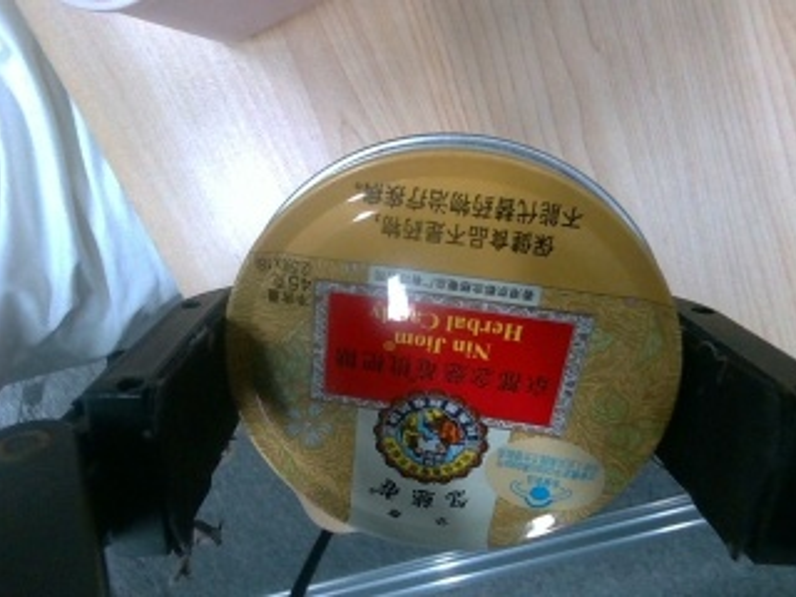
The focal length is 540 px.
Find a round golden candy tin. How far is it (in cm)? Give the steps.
Pixel: (453, 329)
Opposite edges: (230, 340), (677, 340)
Span in the image = 677 - 230 = 447 px
Physical span ≈ 6.7 cm
Depth = focal length * physical span / span in the image = 540 * 6.7 / 447 = 8.1 cm
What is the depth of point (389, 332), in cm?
8.1
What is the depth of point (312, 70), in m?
0.269
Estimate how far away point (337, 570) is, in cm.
118.3
